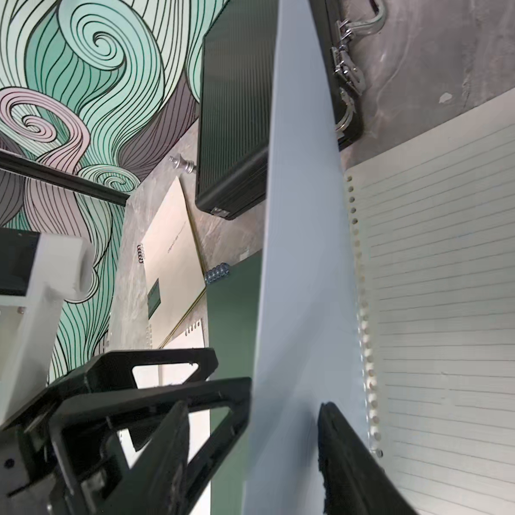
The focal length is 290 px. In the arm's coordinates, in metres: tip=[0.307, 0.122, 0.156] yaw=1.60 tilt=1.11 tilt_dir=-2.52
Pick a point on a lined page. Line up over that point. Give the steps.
Lined page: pixel (499, 312)
Spot straight below the gripper: (426, 400)
Gap right in the picture ≈ 0.049 m
Gap up in the picture ≈ 0.048 m
Picture right, in the arm's axes = (cos(yaw), sin(yaw)) = (cos(1.60), sin(1.60)) = (-0.029, 1.000)
Picture up, in the arm's axes = (-sin(yaw), cos(yaw)) = (-1.000, -0.029)
Move = gap right * picture right + gap up * picture up = 0.049 * (-0.029, 1.000) + 0.048 * (-1.000, -0.029) = (-0.049, 0.048) m
Goal = tip + move = (0.307, 0.122) + (-0.049, 0.048) = (0.258, 0.170) m
Length of the move = sqrt((-0.049)^2 + 0.048^2) = 0.069 m
Already lined up (within 0.02 m)? 0.069 >= 0.02, so no
